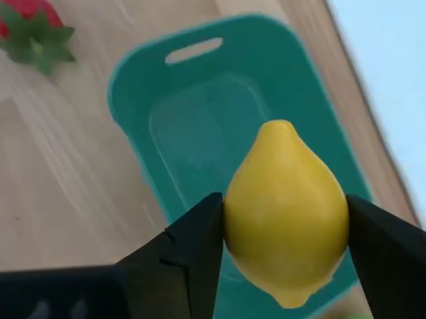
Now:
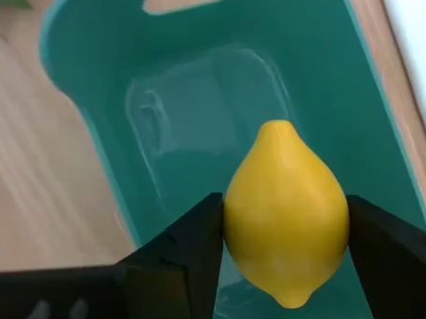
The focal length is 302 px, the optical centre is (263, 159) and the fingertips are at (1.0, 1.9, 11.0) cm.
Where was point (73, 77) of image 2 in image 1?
[121, 111]
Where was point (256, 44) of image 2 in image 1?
[242, 74]
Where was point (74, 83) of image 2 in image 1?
[122, 115]
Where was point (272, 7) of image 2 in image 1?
[252, 52]
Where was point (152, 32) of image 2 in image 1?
[169, 75]
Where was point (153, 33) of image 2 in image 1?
[170, 76]
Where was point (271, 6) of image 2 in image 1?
[252, 51]
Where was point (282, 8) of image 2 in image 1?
[259, 52]
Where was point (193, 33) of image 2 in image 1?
[196, 71]
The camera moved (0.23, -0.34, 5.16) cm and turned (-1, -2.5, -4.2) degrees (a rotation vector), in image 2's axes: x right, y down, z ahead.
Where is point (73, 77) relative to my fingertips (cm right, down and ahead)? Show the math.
Same point in image 1: (121, 111)
Lens distortion: small
With the camera's turn undone = (121, 111) rotated by (1, 2.5, 4.2) degrees = (140, 97)
Disparity in x = 140 - 73 = 67 px
Pixels from centre = 140 - 263 = -123 px
Depth = (focal length × move right - pixels from centre × move ahead) / disparity = (302 × 0.23 - (-123) × 5.16) / 67 = (69.46 - (-634.68)) / 67 = 704.14 / 67 = 10.5 cm
Right of the camera = (x - centre x) × depth / focal length = (73 - 263) × 10.5 / 302 = -6.6 cm
Down from the camera = (y - centre y) × depth / focal length = (77 - 159) × 10.5 / 302 = -2.9 cm
From the fingertips = (right, down, depth) - fingertips = (-6.6, -2.9, 10.5) - (1.0, 1.9, 11.0) = (-7.6, -4.8, -0.5) cm
Is that point where the fingertips would close? no
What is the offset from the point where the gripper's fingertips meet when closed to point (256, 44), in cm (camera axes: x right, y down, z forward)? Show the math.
Same point in image 1: (242, 74)
Lens distortion: small
With the camera's turn undone = (242, 74) rotated by (1, 2.5, 4.2) degrees = (262, 68)
Disparity in y = 68 - 44 = 24 px
Pixels from centre = 68 - 159 = -91 px
Depth = (focal length × move down - pixels from centre × move ahead) / disparity = (302 × (-0.34) - (-91) × 5.16) / 24 = (-102.68 - (-469.56)) / 24 = 366.88 / 24 = 15.3 cm
Right of the camera = (x - centre x) × depth / focal length = (256 - 263) × 15.3 / 302 = -0.4 cm
Down from the camera = (y - centre y) × depth / focal length = (44 - 159) × 15.3 / 302 = -5.8 cm
From the fingertips = (right, down, depth) - fingertips = (-0.4, -5.8, 15.3) - (1.0, 1.9, 11.0) = (-1.4, -7.7, 4.3) cm
Is that point where the fingertips would close? no
